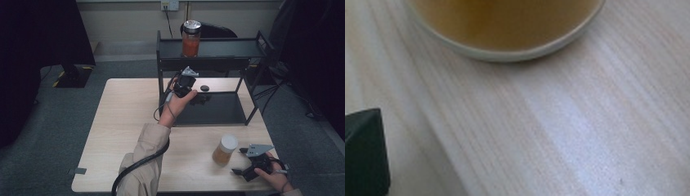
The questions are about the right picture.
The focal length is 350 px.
<question>Can you tell if the surface at (491, 141) is closer to the camera than the surface at (382, 190)? Format: JSON</question>
<answer>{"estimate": false}</answer>
<question>Can you tell if the surface at (671, 7) is closer to the camera than the surface at (476, 179)? Format: JSON</question>
<answer>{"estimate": false}</answer>
<question>What distance is the surface at (454, 150) from the camera at? Report lengths in mm. Format: JSON</question>
<answer>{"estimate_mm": 135}</answer>
